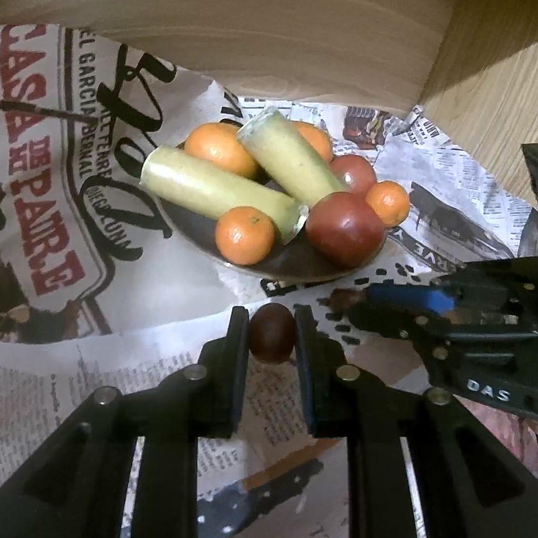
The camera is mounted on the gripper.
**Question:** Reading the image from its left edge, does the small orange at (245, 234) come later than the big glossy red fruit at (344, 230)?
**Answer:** no

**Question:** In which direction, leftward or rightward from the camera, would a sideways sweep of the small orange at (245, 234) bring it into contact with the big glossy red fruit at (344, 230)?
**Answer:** rightward

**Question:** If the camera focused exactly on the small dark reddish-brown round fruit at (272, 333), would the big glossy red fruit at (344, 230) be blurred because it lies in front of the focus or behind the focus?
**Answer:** behind the focus

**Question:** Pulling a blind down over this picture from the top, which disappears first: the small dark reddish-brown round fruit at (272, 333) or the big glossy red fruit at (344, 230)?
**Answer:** the big glossy red fruit

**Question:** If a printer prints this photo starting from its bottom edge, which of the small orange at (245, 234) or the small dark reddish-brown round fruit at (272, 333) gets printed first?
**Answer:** the small dark reddish-brown round fruit

